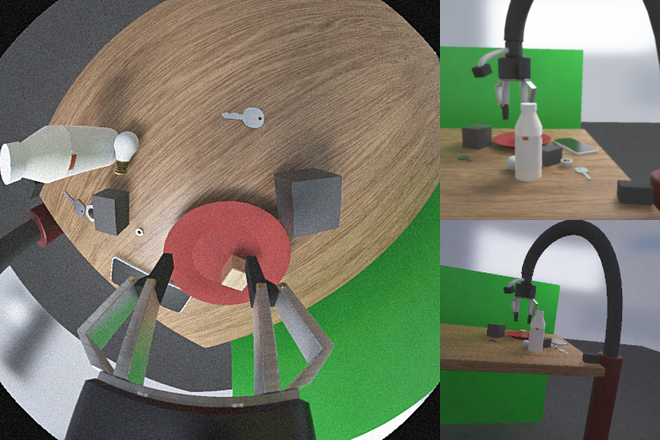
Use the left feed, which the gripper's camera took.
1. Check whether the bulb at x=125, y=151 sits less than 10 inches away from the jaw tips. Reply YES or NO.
YES
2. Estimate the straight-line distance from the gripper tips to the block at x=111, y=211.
Roughly 131 millimetres
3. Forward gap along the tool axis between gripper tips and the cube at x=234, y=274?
Roughly 45 millimetres
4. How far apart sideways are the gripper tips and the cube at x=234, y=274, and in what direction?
Right 27 millimetres
